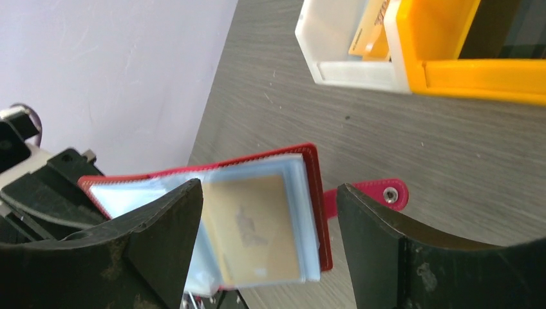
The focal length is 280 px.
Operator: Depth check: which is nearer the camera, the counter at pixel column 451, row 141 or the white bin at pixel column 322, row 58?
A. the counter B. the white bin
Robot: A.
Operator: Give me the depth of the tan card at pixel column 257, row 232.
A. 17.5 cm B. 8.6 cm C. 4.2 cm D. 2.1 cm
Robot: A.
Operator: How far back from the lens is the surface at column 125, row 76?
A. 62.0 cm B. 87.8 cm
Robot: A.
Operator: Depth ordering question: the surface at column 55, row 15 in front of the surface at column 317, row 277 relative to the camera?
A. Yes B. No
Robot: B.
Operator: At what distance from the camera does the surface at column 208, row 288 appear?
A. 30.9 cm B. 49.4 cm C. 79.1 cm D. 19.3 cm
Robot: D.
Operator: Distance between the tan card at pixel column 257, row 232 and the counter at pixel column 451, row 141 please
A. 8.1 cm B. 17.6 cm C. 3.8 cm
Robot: B.
